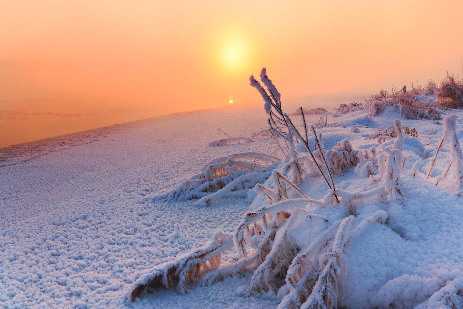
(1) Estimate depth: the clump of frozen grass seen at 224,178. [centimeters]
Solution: 172.2
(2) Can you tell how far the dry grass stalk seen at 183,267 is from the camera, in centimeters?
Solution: 92.8
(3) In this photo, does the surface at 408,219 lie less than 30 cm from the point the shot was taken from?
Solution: No
